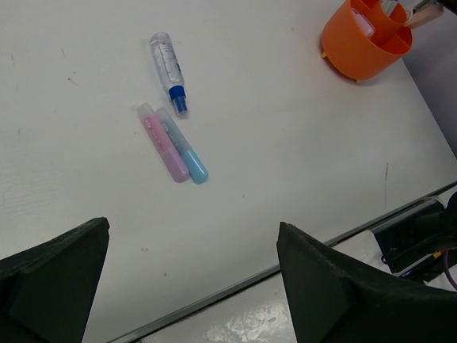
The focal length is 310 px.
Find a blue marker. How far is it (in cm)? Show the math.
Pixel: (185, 147)
Endpoints: (157, 110), (204, 182)
Size in pixels = √((204 - 157)² + (182 - 110)²) = 86 px
Actual size ≈ 11.9 cm
Depth = focal length · actual size / size in pixels = 310 · 11.9 / 86 = 42.9 cm
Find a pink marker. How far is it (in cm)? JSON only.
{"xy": [162, 142], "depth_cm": 42.1}
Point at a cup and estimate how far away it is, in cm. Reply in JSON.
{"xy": [362, 43], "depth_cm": 53.7}
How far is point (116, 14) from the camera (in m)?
0.48
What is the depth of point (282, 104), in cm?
53.9
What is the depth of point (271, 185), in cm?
47.9
